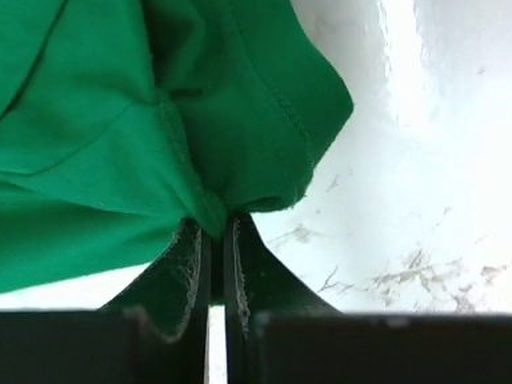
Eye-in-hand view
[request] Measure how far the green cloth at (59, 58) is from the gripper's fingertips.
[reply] 8.3 centimeters
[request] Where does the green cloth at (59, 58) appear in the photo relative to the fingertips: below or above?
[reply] above
